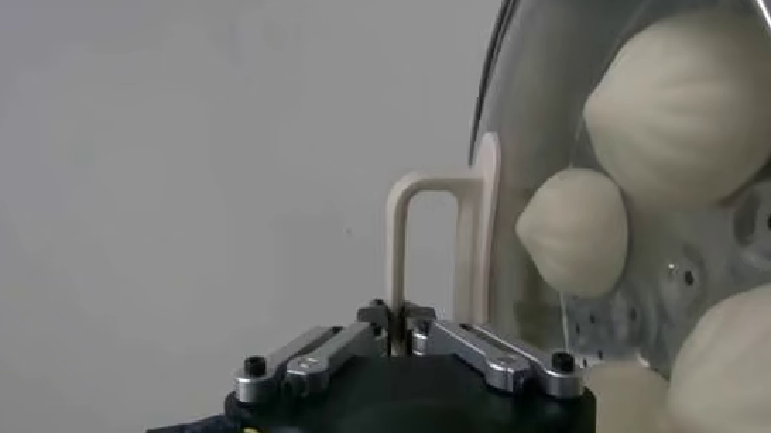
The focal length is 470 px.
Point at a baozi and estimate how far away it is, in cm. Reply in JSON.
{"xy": [686, 100], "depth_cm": 16.3}
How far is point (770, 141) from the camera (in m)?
0.162
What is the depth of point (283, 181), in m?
0.537
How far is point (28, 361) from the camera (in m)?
0.594
